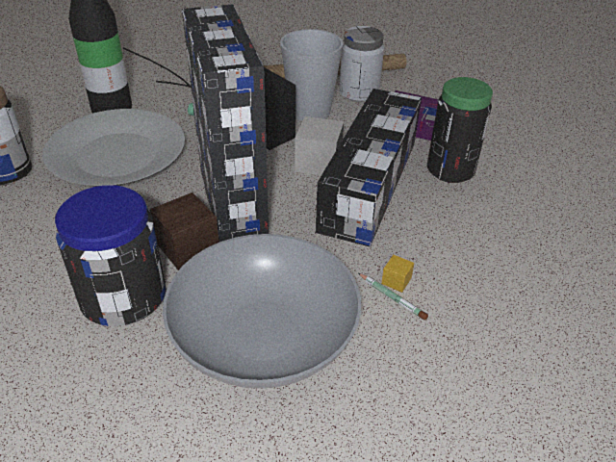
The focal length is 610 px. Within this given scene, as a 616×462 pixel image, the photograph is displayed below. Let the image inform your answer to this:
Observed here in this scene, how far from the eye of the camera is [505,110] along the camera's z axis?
0.929m

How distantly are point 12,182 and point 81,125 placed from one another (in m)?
0.131

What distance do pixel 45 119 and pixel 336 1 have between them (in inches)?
25.18

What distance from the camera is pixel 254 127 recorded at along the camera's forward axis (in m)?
0.590

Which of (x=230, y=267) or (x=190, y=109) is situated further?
(x=190, y=109)

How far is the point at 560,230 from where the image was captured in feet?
2.372

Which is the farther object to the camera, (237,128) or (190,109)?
(190,109)

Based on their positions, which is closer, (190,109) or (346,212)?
(346,212)

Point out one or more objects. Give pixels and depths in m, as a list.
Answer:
- box [367,167]: 0.681 m
- bowl [262,310]: 0.616 m
- block [317,143]: 0.765 m

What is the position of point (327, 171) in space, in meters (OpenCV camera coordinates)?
(0.022, -0.065, 0.675)

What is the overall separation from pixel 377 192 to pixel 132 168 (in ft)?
1.099

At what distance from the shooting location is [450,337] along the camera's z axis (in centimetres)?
60.0

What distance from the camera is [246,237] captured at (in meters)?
0.633

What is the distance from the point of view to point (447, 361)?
0.578 m

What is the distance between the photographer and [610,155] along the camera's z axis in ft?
2.766

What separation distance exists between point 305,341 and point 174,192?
28.4 cm

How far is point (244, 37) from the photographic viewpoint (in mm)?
597

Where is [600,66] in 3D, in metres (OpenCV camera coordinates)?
(0.498, -0.280, 1.044)
